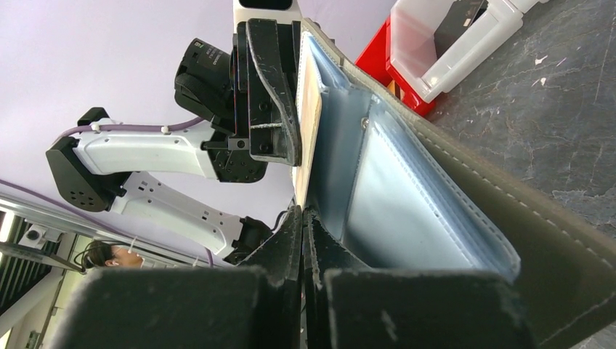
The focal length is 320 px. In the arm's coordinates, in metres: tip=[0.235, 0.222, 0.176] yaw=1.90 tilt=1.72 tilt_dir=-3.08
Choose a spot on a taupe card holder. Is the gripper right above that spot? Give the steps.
Taupe card holder: at (473, 221)
Spot straight below the gripper: (545, 312)
Offset right in the picture ~ 0.060 m, after correcting for the viewing angle (in raw pixels, the point is left of the landing spot)
Offset up in the picture ~ -0.060 m, after correcting for the viewing angle (in raw pixels, the point is above the landing spot)
Picture right, in the arm's axes = (cos(yaw), sin(yaw)) = (cos(1.90), sin(1.90)) = (-0.323, 0.946)
Picture up, in the arm's axes = (-sin(yaw), cos(yaw)) = (-0.946, -0.323)
Move = offset right * picture right + offset up * picture up = 0.060 * (-0.323, 0.946) + (-0.060) * (-0.946, -0.323) = (0.037, 0.076) m
Goal = tip + move = (0.235, 0.222) + (0.037, 0.076) = (0.272, 0.298) m
Distance to move = sqrt(0.037**2 + 0.076**2) = 0.085 m
Lined up (within 0.02 m)? 0.085 >= 0.02, so no
